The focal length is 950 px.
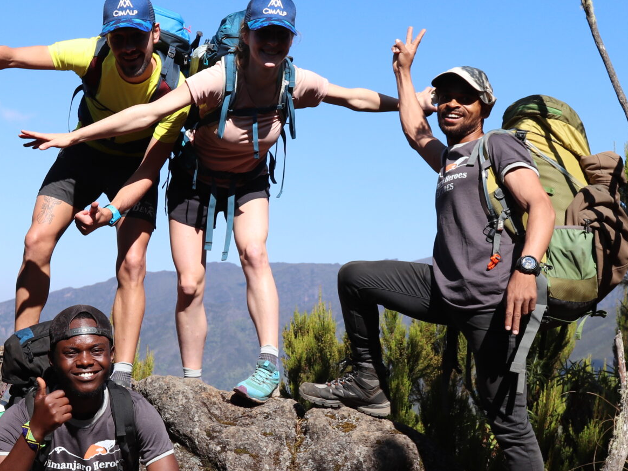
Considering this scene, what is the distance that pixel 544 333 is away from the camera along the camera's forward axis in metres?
5.99

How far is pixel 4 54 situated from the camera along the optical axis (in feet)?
15.4

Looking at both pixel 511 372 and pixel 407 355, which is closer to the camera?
pixel 511 372

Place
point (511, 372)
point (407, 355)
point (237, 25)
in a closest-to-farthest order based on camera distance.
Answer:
point (511, 372)
point (237, 25)
point (407, 355)

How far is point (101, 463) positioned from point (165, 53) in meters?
2.23

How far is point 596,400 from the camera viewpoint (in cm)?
643

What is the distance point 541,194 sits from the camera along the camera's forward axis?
13.7 ft

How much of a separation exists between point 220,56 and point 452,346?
1960mm

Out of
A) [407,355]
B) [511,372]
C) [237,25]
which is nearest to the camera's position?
[511,372]

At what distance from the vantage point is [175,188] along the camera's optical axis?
5150 mm

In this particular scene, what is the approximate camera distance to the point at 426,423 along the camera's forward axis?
6.21 metres

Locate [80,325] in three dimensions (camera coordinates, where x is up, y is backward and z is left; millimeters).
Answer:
(-354, -3708, 916)

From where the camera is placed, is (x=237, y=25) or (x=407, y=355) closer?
(x=237, y=25)

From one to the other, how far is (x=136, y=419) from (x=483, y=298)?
5.28 feet

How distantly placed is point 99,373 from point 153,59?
6.09ft

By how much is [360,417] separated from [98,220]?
1753mm

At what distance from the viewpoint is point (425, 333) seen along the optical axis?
7.34 meters

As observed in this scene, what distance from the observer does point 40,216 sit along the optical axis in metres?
4.97

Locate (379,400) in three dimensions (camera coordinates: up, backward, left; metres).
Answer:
(-0.89, -5.08, -0.35)

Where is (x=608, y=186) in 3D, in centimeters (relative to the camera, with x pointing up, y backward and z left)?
(24, -459, -143)

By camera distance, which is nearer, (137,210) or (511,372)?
(511,372)

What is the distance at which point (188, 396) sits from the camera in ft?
16.6

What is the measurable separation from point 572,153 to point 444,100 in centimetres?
79
